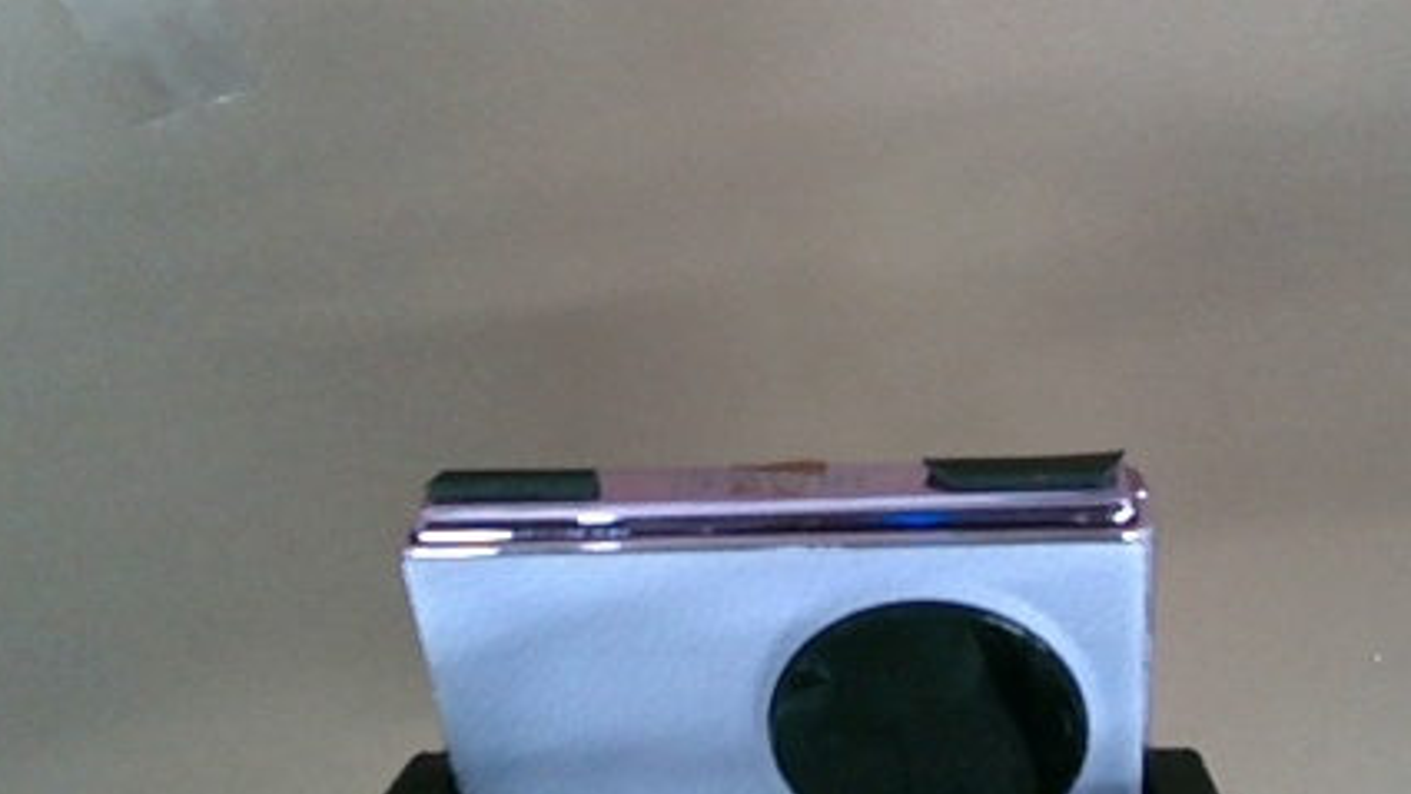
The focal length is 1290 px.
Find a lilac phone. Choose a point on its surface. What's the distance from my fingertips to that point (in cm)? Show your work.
Where the fingertips would meet: pixel (812, 790), depth ~ 16.4 cm
Lilac phone: pixel (785, 719), depth ~ 12.7 cm
Forward = object depth - fingertip depth = 12.7 - 16.4 = -3.7 cm
Right of the fingertips ~ 0.0 cm
Down from the fingertips ~ -2.1 cm
Distance = sqrt(forward**2 + right**2 + down**2) = sqrt((-3.7)**2 + 0.0**2 + (-2.1)**2) = 4.3 cm
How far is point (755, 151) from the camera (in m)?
0.24
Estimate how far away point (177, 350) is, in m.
0.24
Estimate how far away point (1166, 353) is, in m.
0.26
